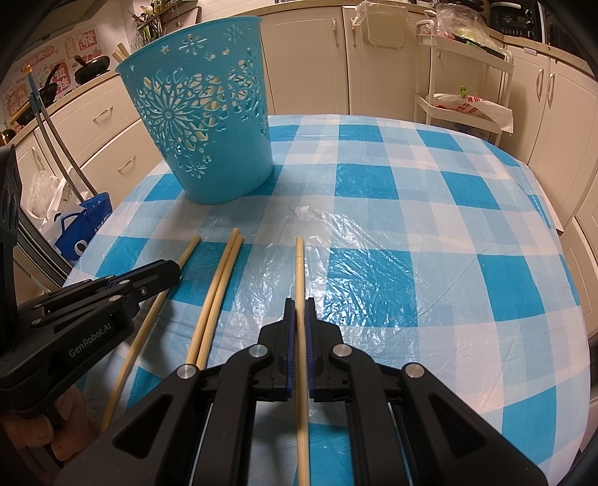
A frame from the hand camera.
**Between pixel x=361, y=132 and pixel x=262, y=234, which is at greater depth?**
pixel x=361, y=132

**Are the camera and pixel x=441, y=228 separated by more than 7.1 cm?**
yep

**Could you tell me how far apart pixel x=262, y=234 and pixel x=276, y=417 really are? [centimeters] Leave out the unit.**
12.9

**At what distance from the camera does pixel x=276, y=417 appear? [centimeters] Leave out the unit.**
9.5

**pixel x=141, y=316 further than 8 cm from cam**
yep

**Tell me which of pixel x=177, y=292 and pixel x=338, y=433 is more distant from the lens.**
pixel x=177, y=292

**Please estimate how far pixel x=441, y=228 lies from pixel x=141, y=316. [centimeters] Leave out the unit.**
24.4

